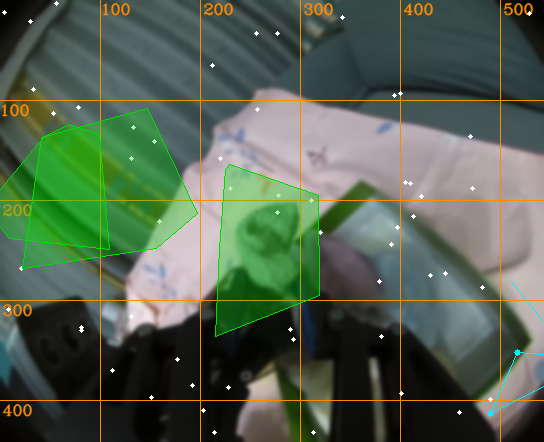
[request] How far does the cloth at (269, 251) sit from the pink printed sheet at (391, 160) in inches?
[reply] 13.1
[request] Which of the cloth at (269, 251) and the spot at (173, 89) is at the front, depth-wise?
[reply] cloth at (269, 251)
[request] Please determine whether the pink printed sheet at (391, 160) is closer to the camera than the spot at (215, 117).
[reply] Yes
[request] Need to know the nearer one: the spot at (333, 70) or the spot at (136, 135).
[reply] spot at (333, 70)
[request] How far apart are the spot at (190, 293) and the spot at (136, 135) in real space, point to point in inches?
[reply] 33.1
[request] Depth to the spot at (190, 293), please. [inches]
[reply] 24.9
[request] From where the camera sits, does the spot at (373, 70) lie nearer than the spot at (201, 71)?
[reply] Yes
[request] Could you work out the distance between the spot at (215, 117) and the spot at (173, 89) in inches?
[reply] 11.3
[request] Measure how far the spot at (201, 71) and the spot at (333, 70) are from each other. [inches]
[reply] 26.6
